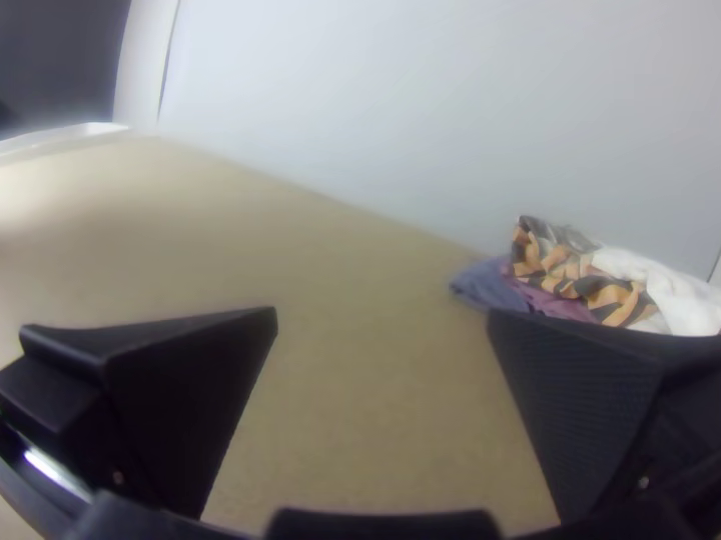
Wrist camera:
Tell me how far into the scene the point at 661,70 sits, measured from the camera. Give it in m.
I'd say 0.404 m.

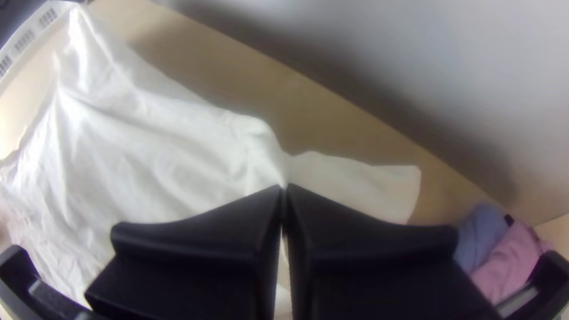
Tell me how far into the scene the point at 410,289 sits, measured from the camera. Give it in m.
I'd say 0.035 m.

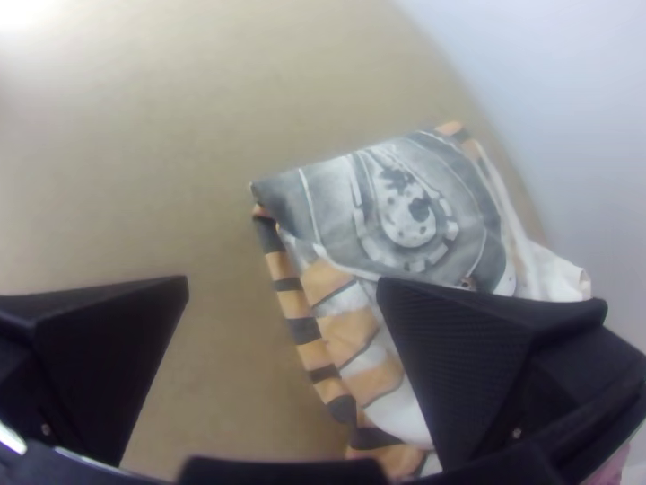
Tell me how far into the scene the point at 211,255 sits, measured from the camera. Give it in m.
I'd say 0.165 m.

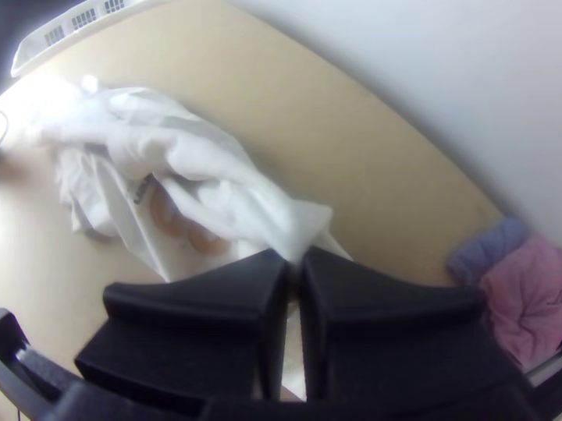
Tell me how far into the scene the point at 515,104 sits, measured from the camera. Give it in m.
I'd say 0.354 m.

